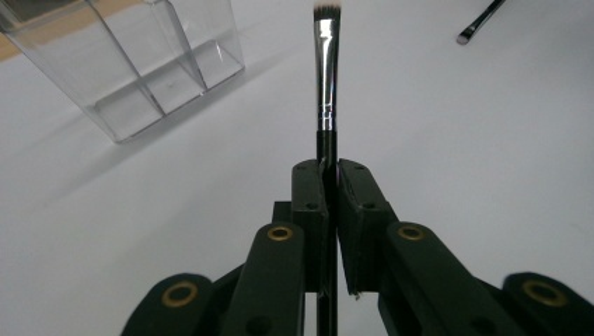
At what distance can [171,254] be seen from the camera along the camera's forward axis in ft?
0.640

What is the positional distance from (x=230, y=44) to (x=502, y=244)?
0.242 meters

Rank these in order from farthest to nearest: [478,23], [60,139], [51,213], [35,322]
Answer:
1. [478,23]
2. [60,139]
3. [51,213]
4. [35,322]

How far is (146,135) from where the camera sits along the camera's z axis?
9.59 inches

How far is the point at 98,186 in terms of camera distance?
22.2 centimetres

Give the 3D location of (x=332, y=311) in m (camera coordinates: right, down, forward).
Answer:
(0.010, 0.042, 0.089)

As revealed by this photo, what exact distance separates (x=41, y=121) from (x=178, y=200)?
0.154 m

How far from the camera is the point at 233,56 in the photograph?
0.842ft

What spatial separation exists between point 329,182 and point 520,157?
20.1 centimetres

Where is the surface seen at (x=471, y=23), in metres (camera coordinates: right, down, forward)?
(0.171, -0.142, 0.296)

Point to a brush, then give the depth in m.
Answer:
[327,77], 0.093 m

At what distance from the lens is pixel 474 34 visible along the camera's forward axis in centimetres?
28.4

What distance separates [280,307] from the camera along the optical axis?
5.1cm

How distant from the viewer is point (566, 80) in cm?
25.4

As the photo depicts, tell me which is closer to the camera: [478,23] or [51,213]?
[51,213]

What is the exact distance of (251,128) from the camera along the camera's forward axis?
0.798 ft

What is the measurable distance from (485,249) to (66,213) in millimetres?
281

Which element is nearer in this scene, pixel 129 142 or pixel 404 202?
pixel 404 202
